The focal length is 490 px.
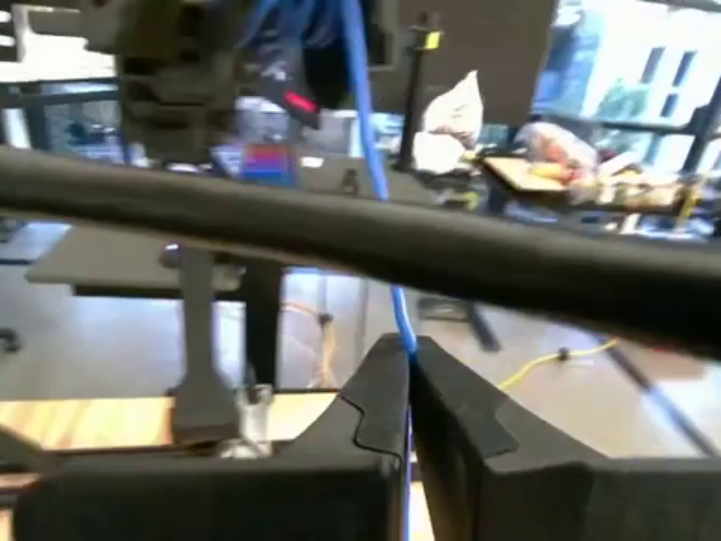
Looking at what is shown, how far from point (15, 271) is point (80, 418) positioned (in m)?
2.157

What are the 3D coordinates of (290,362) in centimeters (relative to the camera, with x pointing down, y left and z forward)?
(39.8, 29.9, 208.9)

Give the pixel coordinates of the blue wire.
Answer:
(376, 175)

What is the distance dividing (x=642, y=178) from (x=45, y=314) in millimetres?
2688

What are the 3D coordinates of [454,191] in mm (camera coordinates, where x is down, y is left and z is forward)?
(-463, -553, 2854)

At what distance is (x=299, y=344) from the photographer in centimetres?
219.9

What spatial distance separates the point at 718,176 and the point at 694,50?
1482mm

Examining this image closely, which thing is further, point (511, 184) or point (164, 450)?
point (511, 184)

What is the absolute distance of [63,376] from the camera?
183.1cm

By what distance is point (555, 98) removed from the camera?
10.960 ft

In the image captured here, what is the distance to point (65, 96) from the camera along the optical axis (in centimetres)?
249.4

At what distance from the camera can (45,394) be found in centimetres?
173.6

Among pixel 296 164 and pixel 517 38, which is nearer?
pixel 296 164

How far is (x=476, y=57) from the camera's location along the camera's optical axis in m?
3.031

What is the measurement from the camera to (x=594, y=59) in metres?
3.251

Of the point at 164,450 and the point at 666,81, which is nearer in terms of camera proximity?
the point at 164,450

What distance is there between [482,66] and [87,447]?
306.0 centimetres

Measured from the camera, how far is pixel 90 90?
2573 mm
